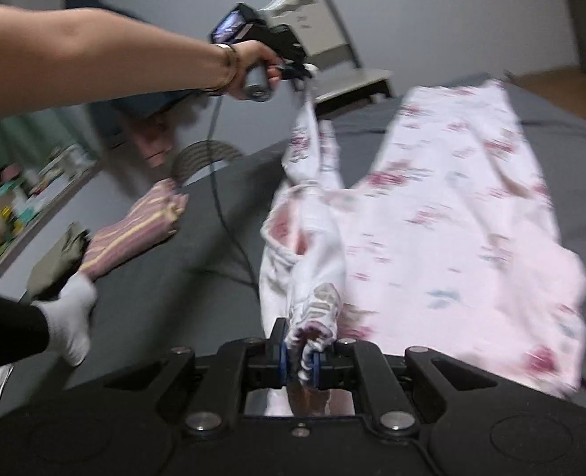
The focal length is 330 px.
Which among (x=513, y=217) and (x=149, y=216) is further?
(x=149, y=216)

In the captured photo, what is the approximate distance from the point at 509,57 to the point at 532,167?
1.912 meters

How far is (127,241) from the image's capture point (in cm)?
54.2

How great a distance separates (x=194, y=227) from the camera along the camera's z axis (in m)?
0.528

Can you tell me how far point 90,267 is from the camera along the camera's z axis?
55.8cm

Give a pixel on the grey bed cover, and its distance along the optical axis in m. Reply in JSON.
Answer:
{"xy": [188, 259], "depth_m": 0.450}

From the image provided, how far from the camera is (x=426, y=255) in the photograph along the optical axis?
249 millimetres

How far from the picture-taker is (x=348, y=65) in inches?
60.24

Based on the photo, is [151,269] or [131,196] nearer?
[151,269]

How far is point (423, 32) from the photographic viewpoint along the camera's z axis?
1434 mm

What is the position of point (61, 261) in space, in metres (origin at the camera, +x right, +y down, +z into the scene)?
(-0.546, 0.052, 0.628)

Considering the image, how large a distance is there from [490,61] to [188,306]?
6.788 feet

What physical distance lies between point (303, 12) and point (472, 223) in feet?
5.167

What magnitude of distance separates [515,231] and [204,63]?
1.191 ft

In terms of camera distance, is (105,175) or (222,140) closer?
(105,175)

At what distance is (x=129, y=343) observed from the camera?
35.9cm

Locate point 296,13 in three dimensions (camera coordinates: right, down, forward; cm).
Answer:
(0.8, -112.5, 136.2)

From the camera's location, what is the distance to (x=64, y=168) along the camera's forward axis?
121.2 cm
